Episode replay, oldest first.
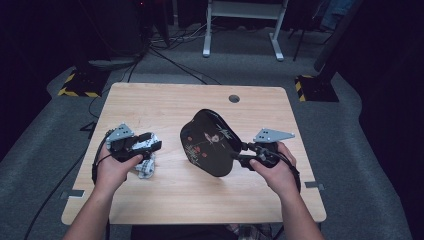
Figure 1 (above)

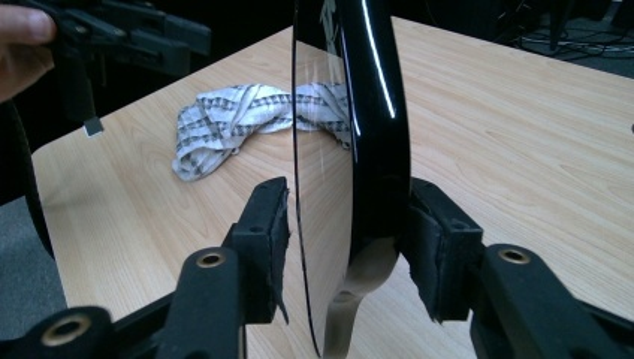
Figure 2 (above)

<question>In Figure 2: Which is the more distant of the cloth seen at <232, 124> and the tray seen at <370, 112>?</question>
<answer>cloth</answer>
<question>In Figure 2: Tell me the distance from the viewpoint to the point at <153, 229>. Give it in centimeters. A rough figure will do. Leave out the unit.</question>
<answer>32</answer>
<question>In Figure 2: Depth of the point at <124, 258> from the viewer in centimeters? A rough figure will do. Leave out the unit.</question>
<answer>30</answer>
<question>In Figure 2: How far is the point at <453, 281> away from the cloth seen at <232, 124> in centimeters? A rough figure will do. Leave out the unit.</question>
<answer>33</answer>
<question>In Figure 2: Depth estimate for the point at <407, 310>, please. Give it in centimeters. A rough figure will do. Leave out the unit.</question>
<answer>24</answer>
